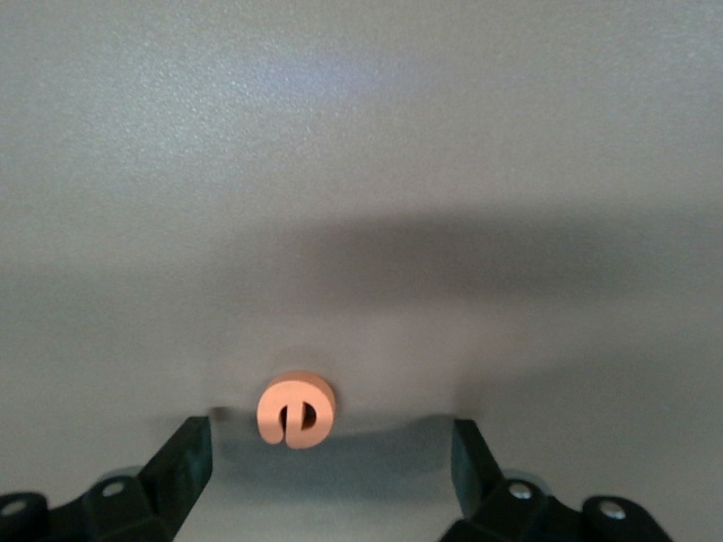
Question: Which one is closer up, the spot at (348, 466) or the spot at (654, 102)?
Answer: spot at (654, 102)

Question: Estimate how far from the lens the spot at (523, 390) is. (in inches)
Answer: 5.9

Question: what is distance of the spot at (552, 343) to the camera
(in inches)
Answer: 5.8

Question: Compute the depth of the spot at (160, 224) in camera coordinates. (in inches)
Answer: 5.6

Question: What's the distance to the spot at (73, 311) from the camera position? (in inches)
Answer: 5.9

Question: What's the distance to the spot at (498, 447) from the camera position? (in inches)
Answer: 6.1

